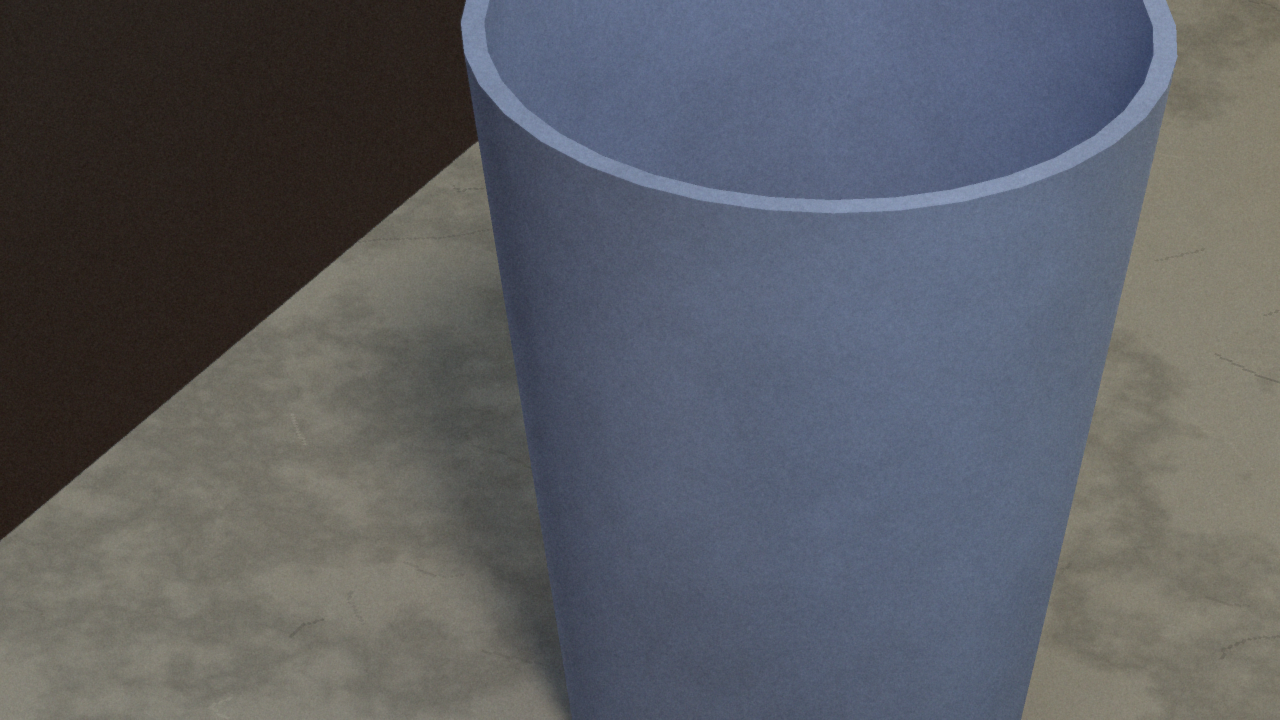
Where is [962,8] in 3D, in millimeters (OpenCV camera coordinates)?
(44, -48, 586)

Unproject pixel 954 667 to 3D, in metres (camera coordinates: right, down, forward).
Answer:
(0.042, 0.041, 0.569)

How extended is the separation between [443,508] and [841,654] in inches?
4.17

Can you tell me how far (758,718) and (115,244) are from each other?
0.55 meters

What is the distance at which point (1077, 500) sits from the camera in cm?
65.1

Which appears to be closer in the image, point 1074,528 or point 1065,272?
point 1065,272

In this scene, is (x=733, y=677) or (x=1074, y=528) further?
(x=1074, y=528)

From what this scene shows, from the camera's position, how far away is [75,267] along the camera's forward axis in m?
1.07

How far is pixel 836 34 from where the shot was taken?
1.950 feet

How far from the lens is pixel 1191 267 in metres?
0.71

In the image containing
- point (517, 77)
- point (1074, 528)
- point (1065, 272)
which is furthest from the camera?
point (1074, 528)

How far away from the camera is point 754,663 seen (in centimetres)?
56.1

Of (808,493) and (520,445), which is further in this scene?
(520,445)

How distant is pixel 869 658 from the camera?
56.1 cm

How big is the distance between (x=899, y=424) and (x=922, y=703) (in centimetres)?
5.2

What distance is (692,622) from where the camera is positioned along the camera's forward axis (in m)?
0.56

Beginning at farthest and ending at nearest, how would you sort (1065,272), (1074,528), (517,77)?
(1074,528) > (517,77) > (1065,272)

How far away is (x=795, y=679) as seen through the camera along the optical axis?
562 millimetres

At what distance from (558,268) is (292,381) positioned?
0.486ft

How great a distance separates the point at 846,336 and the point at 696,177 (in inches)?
3.26

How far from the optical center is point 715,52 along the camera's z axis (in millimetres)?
594

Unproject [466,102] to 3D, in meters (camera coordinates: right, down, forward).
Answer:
(-0.050, -0.074, 1.231)

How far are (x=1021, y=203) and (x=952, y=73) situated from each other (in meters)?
0.08
